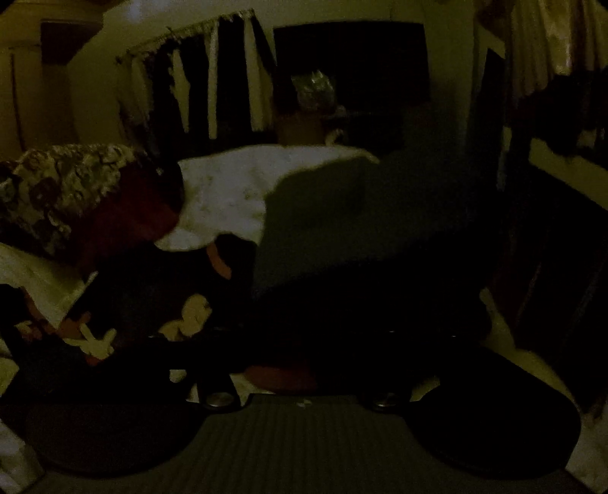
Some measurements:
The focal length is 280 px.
What's the distance to pixel (209, 167) from the camera position? I'd estimate 1.02m.
At what distance from the camera does the dark blanket @ (342, 228) appear? Close to 0.24m.
In the actual world, pixel (198, 321) is how far from the dark blanket @ (342, 228)? ~0.24m
